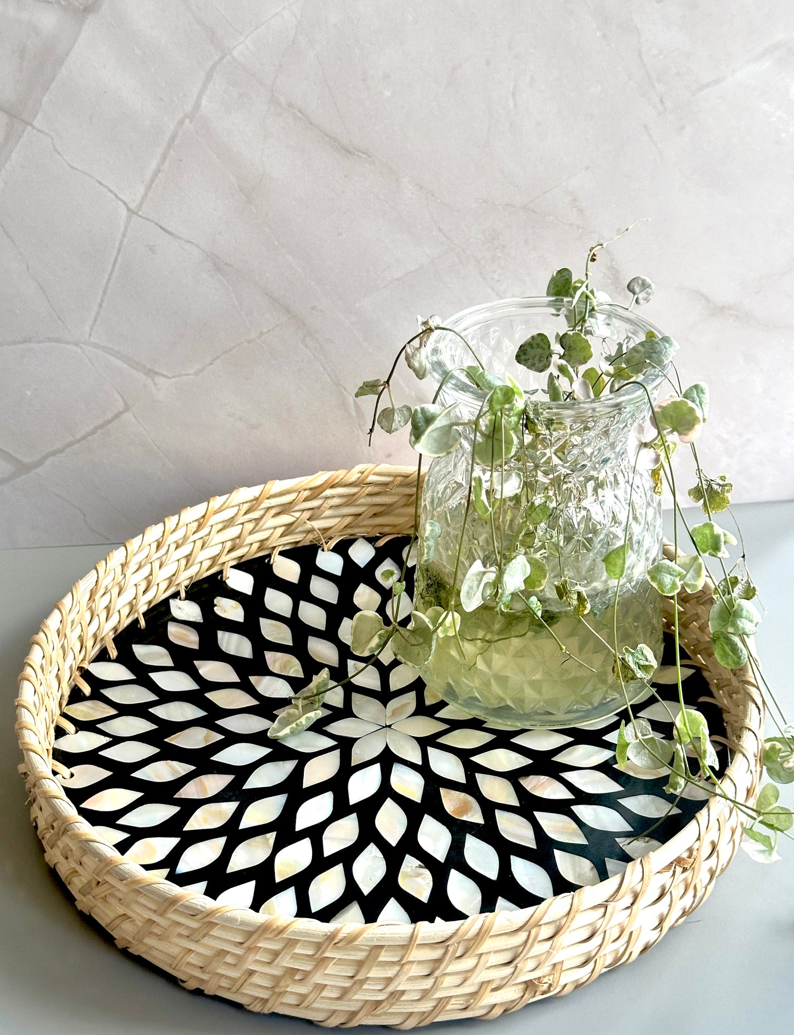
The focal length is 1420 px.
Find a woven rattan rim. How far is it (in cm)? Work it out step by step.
Pixel: (316, 947)
Edge pixels: (31, 657), (647, 947)
Span in pixels = sqrt((647 - 31)^2 + (947 - 657)^2) = 681 px
Real span ≈ 26.0 cm
Distance from the camera = focal length * real span / span in pixels = 1420 * 26.0 / 681 = 54.2 cm
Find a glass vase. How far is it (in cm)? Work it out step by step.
Pixel: (543, 522)
Edge pixels: (539, 298), (545, 723)
Span in pixels = sqrt((545 - 539)^2 + (723 - 298)^2) = 425 px
Real span ≈ 18.7 cm
Distance from the camera = focal length * real span / span in pixels = 1420 * 18.7 / 425 = 62.5 cm
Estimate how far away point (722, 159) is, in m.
0.743
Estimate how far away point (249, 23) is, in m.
0.687
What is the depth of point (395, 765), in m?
0.629
